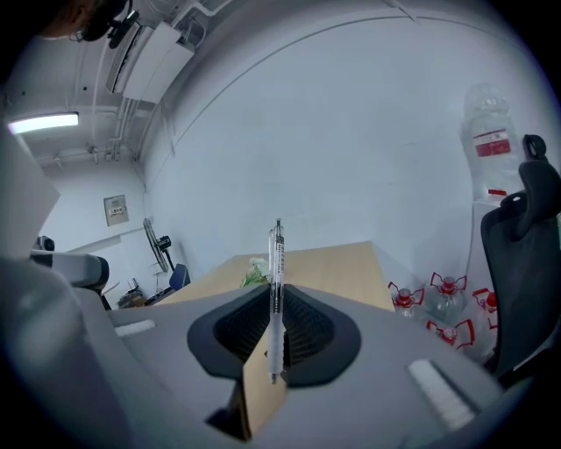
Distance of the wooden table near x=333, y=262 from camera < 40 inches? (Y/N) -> Y.
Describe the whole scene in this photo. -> A wide-angle view shows a room with pale walls, a light wood-coloured tabletop and a clear pen-like object standing upright in the centre foreground. Large clear bottles are on the right beside a dark chair back. On the left are a lit ceiling light, a wall-mounted unit up high and more furniture in the background.
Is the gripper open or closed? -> The gripper looks closed around the pen-like object in the centre.
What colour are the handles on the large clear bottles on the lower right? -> They are red.
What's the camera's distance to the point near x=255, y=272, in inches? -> 21.1 inches.
